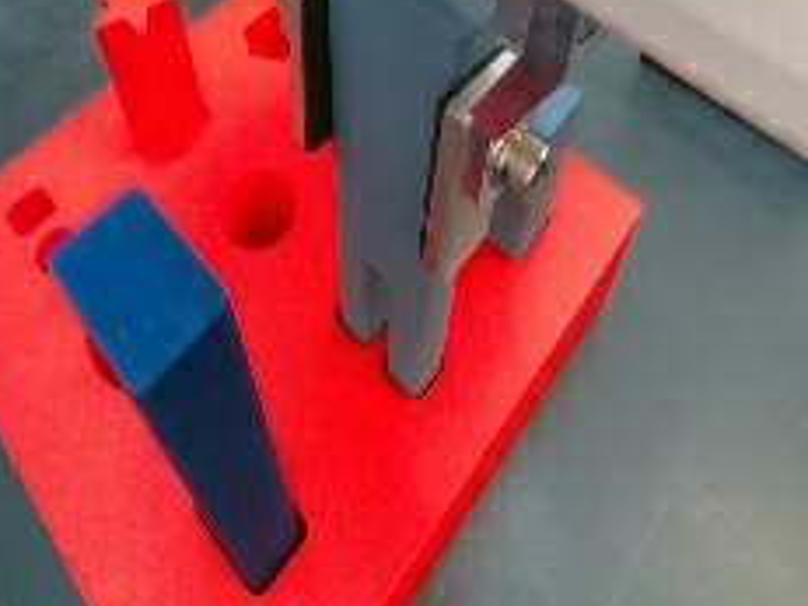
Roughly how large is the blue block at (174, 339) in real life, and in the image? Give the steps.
Real size ~ 10.1 cm
Edge pixels: (98, 214), (297, 539)
Apparent size = sqrt((297 - 98)**2 + (539 - 214)**2) = 381 px
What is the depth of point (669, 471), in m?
0.23
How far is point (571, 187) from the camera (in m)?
0.24
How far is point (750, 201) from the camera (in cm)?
29.5
